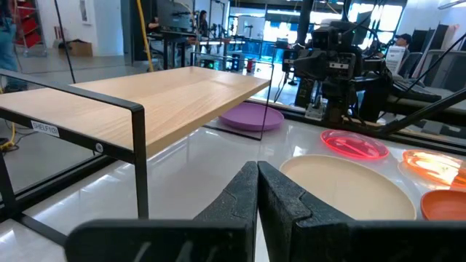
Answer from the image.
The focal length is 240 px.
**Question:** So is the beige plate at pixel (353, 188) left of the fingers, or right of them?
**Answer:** right

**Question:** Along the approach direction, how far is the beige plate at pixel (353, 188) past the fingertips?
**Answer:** 269 mm

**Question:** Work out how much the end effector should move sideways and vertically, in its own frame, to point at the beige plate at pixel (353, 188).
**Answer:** right by 203 mm, then down by 184 mm

